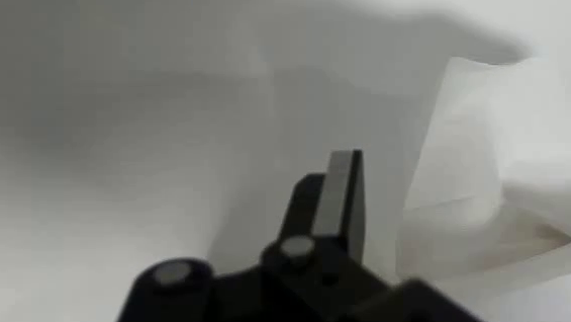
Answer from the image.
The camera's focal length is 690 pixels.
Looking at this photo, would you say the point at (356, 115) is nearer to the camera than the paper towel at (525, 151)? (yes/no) No.
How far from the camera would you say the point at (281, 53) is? About 39.8 centimetres.
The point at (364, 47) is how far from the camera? About 41.3 centimetres.
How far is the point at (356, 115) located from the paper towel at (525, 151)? About 10.7 centimetres.
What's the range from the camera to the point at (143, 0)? About 38.4 centimetres.
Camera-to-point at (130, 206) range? About 36.2 centimetres.
